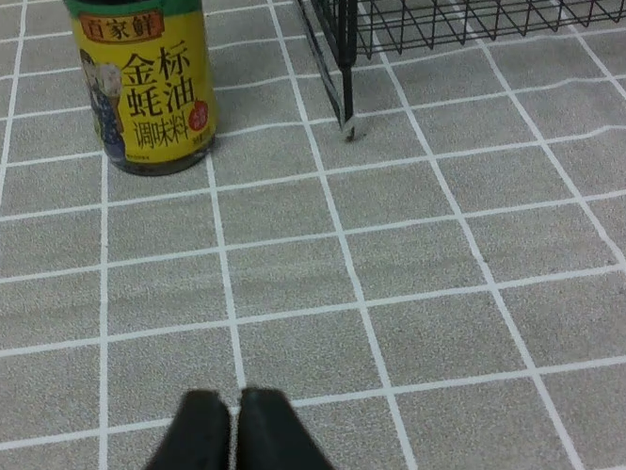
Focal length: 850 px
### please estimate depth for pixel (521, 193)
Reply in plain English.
35.5 cm.

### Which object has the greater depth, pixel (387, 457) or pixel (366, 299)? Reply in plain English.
That would be pixel (366, 299).

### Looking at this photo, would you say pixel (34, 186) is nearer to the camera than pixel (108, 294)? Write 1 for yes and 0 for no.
0

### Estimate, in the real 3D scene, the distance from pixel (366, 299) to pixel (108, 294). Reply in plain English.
I get 9.7 cm.

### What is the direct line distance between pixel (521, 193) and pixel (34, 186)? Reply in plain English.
Around 20.7 cm, point to point.

